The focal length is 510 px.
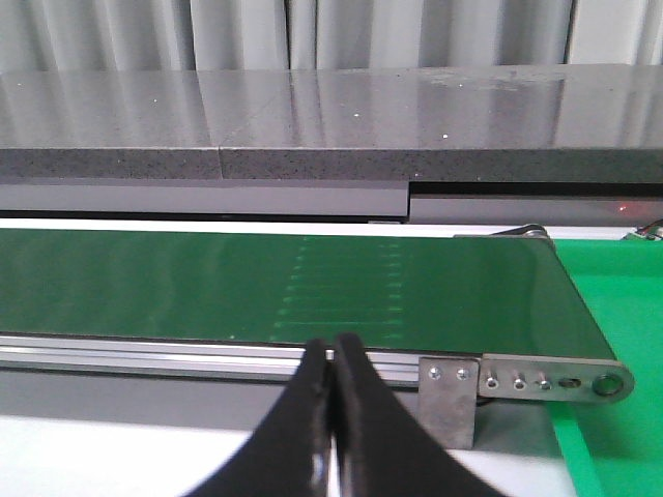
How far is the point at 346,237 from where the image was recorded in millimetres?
426

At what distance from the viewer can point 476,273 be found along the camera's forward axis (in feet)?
1.194

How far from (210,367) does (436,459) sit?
0.878 feet

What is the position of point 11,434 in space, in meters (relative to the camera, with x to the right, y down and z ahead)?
(-0.214, 0.130, 0.338)

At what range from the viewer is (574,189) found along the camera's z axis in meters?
0.571

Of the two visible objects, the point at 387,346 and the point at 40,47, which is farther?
the point at 40,47

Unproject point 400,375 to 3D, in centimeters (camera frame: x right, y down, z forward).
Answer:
(3.8, 8.0, 29.7)

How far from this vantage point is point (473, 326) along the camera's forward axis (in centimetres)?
30.9

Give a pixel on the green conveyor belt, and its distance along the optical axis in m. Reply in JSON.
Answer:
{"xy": [208, 281], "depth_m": 0.372}

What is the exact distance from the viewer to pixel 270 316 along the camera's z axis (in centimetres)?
32.9

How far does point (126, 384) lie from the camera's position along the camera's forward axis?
37.8 cm

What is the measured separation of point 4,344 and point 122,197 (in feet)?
1.120

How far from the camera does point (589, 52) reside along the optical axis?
1.009 metres

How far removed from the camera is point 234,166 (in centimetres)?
58.4

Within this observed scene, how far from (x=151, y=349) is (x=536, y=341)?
0.756 feet

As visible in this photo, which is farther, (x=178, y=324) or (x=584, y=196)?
(x=584, y=196)

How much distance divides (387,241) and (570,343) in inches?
6.44

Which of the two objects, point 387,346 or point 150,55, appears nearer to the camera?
point 387,346
